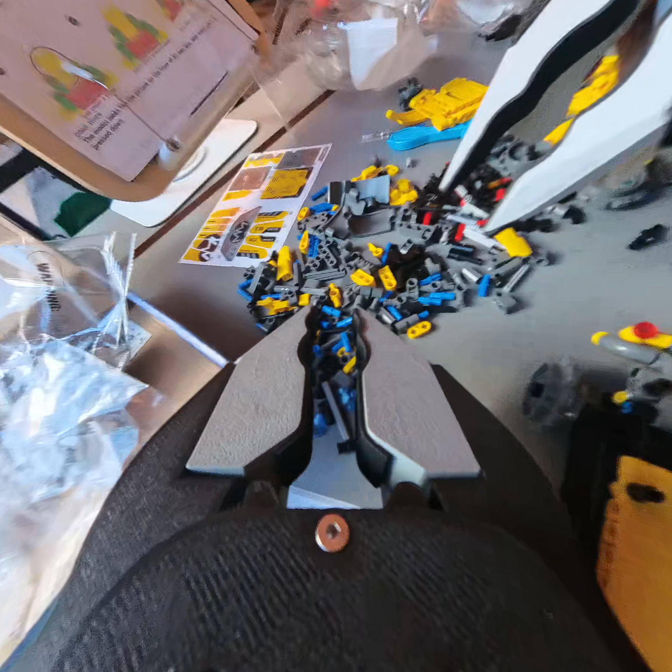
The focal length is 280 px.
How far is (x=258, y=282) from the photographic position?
25.2 centimetres

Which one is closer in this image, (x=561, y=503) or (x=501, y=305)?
(x=561, y=503)

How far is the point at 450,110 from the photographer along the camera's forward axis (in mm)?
273

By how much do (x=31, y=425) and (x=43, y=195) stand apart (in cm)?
231.6

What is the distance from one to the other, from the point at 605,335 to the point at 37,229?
2102 millimetres

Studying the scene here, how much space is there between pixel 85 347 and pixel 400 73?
0.444 metres

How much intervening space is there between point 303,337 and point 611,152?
0.455 ft

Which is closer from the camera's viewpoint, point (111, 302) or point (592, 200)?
point (592, 200)

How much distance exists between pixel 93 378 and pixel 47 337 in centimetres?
4.8

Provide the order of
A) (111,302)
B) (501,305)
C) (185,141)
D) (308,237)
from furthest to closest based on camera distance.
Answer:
1. (185,141)
2. (308,237)
3. (111,302)
4. (501,305)

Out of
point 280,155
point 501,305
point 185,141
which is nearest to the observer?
point 501,305

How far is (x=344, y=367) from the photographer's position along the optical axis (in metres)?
0.191

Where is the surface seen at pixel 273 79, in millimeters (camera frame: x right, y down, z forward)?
(-76, -315, 346)

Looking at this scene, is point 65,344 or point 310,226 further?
point 310,226

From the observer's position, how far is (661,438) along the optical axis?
11.0 cm

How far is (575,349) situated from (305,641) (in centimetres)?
19.1

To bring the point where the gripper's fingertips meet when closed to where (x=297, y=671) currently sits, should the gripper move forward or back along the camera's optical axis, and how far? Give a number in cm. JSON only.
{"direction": "back", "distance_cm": 11.6}

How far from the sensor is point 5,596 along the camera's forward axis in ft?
0.593

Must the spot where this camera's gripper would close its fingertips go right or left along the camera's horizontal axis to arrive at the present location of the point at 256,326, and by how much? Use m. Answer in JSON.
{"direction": "left", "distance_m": 0.068}

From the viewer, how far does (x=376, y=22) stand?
0.256 meters

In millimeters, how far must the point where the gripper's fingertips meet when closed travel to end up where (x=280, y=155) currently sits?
311

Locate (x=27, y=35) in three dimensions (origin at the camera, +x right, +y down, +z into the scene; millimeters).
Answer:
(-254, -247, 232)

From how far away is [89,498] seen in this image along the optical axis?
7.83 inches

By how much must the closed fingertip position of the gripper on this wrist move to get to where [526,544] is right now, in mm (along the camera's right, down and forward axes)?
(35, 53, -100)

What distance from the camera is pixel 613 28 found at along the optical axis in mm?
117

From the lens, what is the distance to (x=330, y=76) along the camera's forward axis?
31.2cm

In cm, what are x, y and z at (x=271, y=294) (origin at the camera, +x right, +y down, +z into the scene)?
(-5.7, -3.6, 24.9)
